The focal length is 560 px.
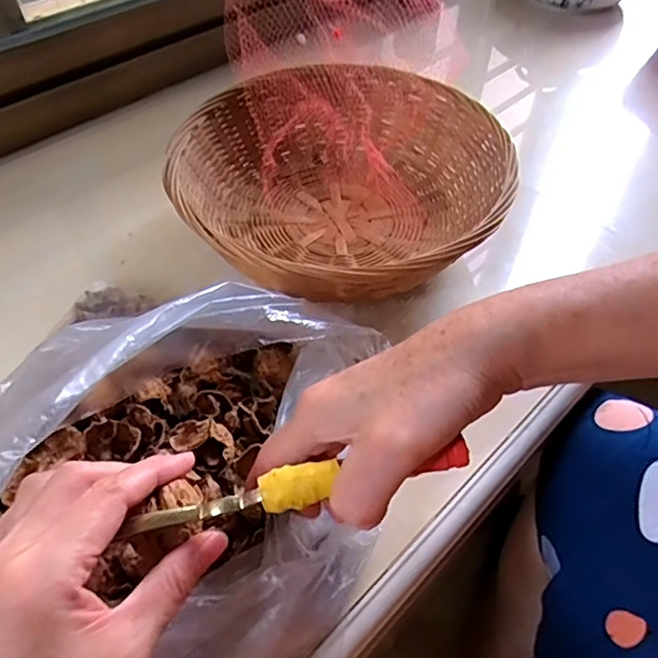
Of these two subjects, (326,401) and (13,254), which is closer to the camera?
(326,401)

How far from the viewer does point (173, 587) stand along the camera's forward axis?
22.7 cm

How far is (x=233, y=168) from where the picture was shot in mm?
509

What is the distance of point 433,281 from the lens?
0.459 m

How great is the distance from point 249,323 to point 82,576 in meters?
0.161

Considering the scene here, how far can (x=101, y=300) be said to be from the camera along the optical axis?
0.414 meters

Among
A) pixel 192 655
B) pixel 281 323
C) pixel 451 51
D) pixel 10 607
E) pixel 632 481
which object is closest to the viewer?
pixel 10 607

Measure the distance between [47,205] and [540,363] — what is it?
0.468 meters

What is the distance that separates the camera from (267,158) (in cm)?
53.2

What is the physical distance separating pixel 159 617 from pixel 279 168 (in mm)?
418

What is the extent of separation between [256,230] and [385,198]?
4.87 inches

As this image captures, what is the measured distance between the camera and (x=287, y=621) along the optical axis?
0.256 metres

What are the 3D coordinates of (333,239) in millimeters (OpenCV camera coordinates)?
(4, -77, 477)

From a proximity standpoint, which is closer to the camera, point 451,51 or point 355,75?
point 355,75

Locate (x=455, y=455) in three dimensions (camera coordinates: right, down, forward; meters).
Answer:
(0.050, 0.050, 0.222)

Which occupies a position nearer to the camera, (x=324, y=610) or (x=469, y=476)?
(x=324, y=610)

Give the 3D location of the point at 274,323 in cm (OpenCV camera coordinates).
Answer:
(-3.2, -0.4, 33.1)

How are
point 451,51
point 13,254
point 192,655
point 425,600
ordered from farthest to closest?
point 451,51 > point 425,600 > point 13,254 > point 192,655

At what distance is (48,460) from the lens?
303 mm

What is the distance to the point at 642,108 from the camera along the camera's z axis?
0.917m

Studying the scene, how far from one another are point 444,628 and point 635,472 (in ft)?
1.432

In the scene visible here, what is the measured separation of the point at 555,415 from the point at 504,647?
46.3cm

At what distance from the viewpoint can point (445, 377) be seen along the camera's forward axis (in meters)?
0.213
